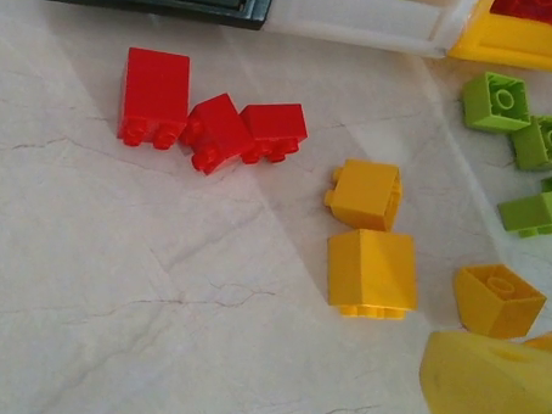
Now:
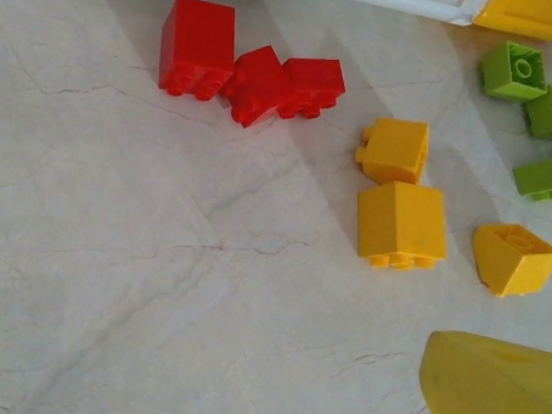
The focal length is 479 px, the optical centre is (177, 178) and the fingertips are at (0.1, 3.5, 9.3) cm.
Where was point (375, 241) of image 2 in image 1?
[343, 290]
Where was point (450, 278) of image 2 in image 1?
[427, 324]
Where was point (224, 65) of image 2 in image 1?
[177, 116]
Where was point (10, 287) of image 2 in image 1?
out of view
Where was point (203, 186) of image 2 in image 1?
[162, 238]
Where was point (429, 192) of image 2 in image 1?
[397, 239]
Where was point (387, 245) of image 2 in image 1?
[354, 296]
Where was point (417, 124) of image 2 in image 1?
[386, 166]
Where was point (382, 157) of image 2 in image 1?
[349, 202]
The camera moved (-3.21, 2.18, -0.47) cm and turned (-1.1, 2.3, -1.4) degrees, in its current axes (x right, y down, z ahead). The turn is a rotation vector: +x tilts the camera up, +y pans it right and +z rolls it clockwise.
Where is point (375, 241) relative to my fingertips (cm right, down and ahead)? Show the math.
Match in image 1: (343, 290)
Lens distortion: small
Without the rotation = (343, 290) rotated by (1.1, -2.3, 1.4) degrees = (318, 283)
Shift in x = 318 − 375 = -57 px
Pixels from centre = 318 − 177 = 141 px
Depth = (focal length × move right − pixels from centre × move ahead) ÷ shift = (479 × (-3.21) − 141 × (-0.47)) ÷ (-57) = (-1537.59 − (-66.27)) ÷ (-57) = -1471.32 ÷ (-57) = 25.8 cm
Right of the camera = (x − centre x) × depth ÷ focal length = (375 − 177) × 25.8 ÷ 479 = 10.7 cm
Down from the camera = (y − centre y) × depth ÷ focal length = (241 − 178) × 25.8 ÷ 479 = 3.4 cm
From the fingertips = (right, down, depth) − fingertips = (10.7, 3.4, 25.8) − (0.1, 3.5, 9.3) = (10.6, -0.1, 16.5) cm
Is that point where the fingertips would close? no
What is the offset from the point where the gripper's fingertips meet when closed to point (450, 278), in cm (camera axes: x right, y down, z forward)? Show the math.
Match in image 1: (427, 324)
Lens distortion: small
Without the rotation = (427, 324) rotated by (1.1, -2.3, 1.4) degrees = (398, 317)
Shift in x = 398 − 450 = -52 px
Pixels from centre = 398 − 177 = 221 px
Depth = (focal length × move right − pixels from centre × move ahead) ÷ shift = (479 × (-3.21) − 221 × (-0.47)) ÷ (-52) = (-1537.59 − (-103.87)) ÷ (-52) = -1433.72 ÷ (-52) = 27.6 cm
Right of the camera ≈ 15.9 cm
Down from the camera ≈ 5.9 cm
From the fingertips = (right, down, depth) − fingertips = (15.9, 5.9, 27.6) − (0.1, 3.5, 9.3) = (15.8, 2.4, 18.3) cm
Is that point where the fingertips would close? no
